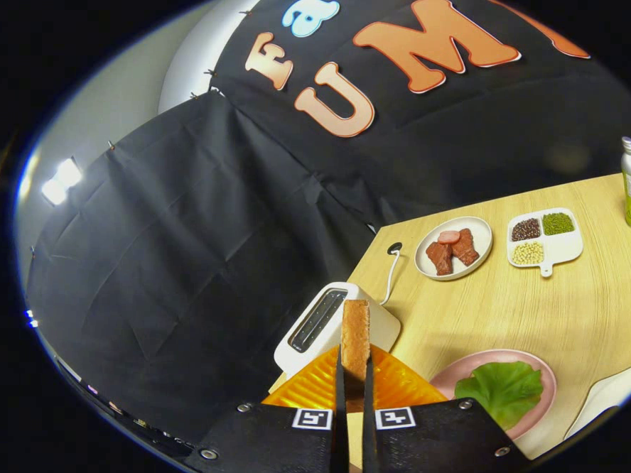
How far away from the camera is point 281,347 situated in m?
0.388

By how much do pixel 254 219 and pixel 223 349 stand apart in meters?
0.671

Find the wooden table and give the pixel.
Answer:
(590, 307)

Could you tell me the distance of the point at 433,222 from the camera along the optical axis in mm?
648

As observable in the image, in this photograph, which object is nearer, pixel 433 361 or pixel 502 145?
pixel 433 361

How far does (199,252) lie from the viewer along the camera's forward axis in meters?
0.921

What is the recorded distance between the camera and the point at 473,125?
0.452m

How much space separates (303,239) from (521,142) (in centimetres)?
99.3

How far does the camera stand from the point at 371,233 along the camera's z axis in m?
1.172

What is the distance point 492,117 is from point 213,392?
1.522 m

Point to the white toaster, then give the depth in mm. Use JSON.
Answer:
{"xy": [335, 328], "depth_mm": 330}

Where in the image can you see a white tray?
[608,396]

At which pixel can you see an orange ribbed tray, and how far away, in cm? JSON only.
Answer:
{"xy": [313, 386], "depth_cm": 8.7}

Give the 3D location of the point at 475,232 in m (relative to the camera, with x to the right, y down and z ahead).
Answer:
(0.375, -0.017, 0.459)

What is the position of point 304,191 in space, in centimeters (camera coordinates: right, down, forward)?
(-6.0, -25.8, 114.8)

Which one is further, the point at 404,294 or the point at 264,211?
the point at 264,211

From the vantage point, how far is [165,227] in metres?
0.893

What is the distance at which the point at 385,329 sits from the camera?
15.05 inches

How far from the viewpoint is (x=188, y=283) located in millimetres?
868

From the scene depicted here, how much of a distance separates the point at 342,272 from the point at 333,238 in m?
0.194

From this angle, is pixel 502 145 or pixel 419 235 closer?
pixel 502 145

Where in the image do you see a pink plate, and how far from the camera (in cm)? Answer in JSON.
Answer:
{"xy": [534, 363], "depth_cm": 15.2}

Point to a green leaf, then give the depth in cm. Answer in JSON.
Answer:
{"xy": [503, 390], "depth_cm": 15.3}
